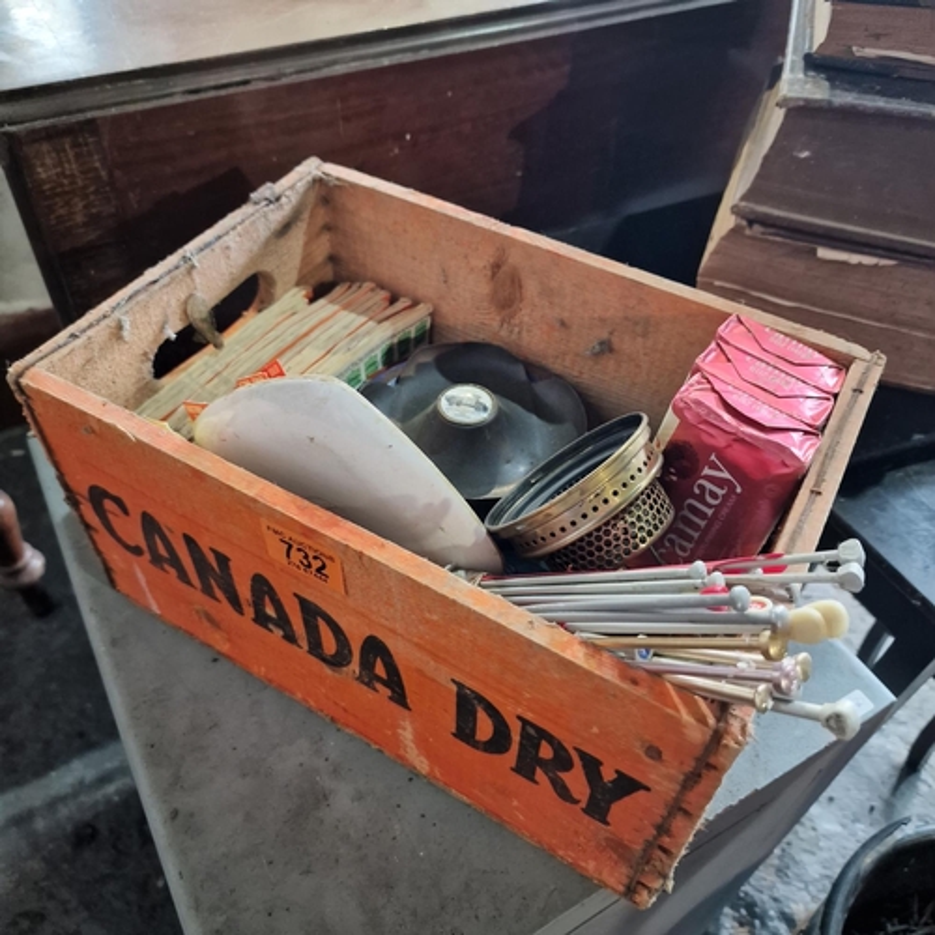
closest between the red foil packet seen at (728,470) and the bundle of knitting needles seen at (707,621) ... the bundle of knitting needles
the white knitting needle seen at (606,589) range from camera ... 67.4cm
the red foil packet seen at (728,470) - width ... 7.7cm
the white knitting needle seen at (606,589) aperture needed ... 0.6cm
